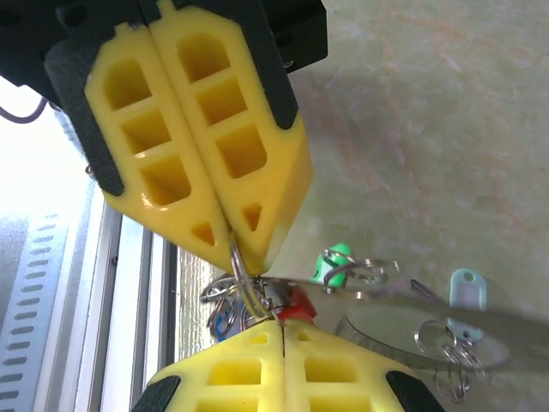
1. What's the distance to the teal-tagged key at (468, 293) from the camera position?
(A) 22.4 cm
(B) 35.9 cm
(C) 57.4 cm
A
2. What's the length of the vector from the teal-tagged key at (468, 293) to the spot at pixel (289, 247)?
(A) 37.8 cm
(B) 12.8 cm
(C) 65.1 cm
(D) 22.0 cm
B
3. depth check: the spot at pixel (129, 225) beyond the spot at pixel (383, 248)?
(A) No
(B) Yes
B
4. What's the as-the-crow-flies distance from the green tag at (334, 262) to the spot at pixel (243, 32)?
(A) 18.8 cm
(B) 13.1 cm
A
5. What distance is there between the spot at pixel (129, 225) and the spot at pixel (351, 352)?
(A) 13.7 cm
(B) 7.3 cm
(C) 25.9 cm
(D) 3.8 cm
C
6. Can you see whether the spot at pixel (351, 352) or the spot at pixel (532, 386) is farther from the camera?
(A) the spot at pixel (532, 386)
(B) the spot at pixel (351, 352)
A
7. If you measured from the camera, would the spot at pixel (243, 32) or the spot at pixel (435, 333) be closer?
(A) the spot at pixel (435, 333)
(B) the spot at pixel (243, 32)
B
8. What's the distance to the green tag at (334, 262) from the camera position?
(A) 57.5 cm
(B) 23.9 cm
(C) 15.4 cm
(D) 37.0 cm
B
